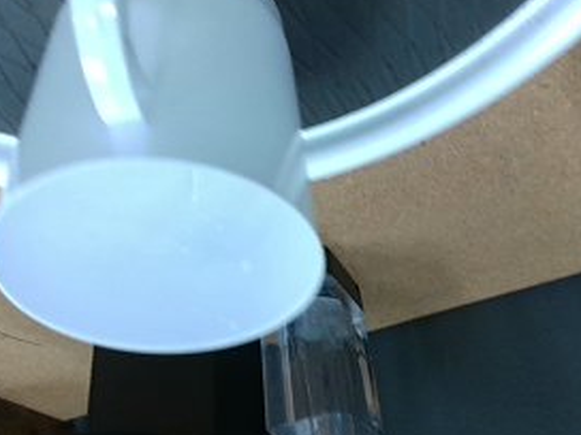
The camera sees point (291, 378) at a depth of 565 mm.
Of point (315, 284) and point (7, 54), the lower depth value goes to point (315, 284).
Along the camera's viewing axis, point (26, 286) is 149 mm out.
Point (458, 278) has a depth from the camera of 684 mm.
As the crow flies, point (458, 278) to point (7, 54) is 563 mm.
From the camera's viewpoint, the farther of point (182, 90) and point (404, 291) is point (404, 291).
